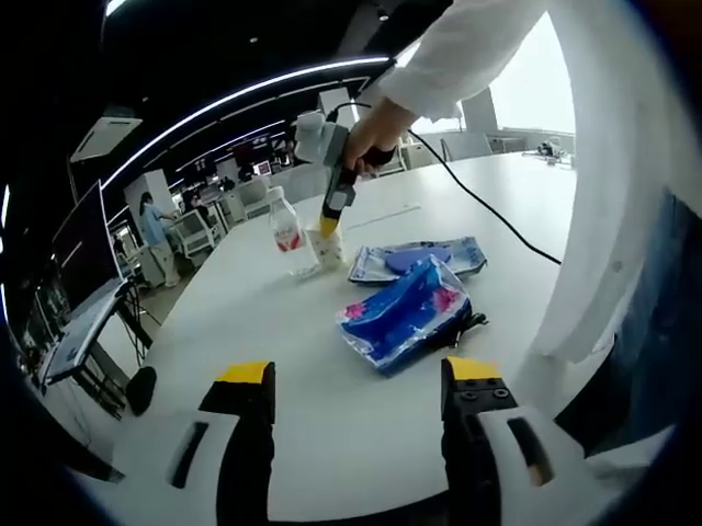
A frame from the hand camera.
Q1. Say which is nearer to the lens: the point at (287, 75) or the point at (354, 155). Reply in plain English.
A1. Checking the point at (287, 75) against the point at (354, 155), the one with less depth is the point at (354, 155).

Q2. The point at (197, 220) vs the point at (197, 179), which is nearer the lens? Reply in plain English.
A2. Looking at the point at (197, 220) and the point at (197, 179), the camera sits closer to the point at (197, 220).

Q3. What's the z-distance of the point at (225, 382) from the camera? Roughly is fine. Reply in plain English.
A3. The point at (225, 382) is at a depth of 0.08 m.

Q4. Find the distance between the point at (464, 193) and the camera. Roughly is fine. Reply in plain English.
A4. The image puts the point at (464, 193) at a depth of 0.65 m.

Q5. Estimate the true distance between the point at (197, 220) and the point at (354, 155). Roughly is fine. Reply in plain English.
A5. The point at (197, 220) and the point at (354, 155) are 2.88 m apart.

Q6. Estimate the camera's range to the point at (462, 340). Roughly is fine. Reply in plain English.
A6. In camera coordinates, the point at (462, 340) has a depth of 0.23 m.

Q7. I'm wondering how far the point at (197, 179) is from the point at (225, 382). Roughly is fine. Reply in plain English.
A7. The direct distance between the point at (225, 382) and the point at (197, 179) works out to 3.92 m.

